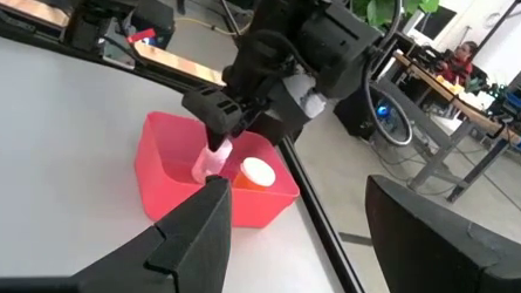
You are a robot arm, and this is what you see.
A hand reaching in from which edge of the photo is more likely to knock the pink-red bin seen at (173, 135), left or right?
Left.

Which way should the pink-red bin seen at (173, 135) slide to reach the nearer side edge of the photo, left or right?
Left.

